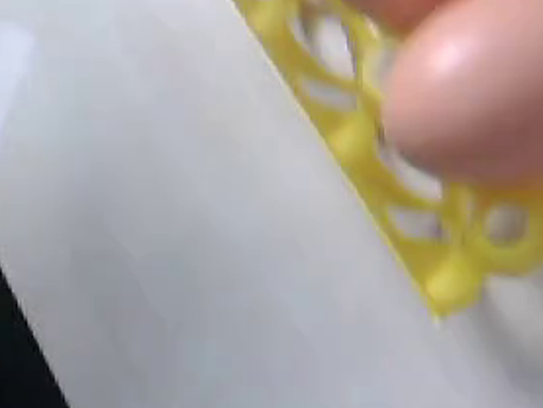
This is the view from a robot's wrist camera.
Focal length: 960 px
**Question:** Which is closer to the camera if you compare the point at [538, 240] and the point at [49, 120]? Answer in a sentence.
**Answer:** From the camera's viewpoint, the closer of the point at [538, 240] and the point at [49, 120] is the point at [538, 240].

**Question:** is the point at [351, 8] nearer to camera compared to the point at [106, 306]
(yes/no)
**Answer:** Yes.

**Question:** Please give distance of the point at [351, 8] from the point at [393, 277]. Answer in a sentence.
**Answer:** The distance of the point at [351, 8] from the point at [393, 277] is about 7.1 centimetres.

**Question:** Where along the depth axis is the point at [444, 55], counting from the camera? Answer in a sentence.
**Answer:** The distance between the lens and the point at [444, 55] is 18.7 centimetres.

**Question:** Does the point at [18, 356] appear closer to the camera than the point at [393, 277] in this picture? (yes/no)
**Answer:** No.

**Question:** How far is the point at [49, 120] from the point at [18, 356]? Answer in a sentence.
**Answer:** The vector from the point at [49, 120] to the point at [18, 356] has a length of 8.6 centimetres.

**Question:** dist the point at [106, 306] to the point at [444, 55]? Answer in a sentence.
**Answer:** The 3D distance between the point at [106, 306] and the point at [444, 55] comes to 15.7 centimetres.

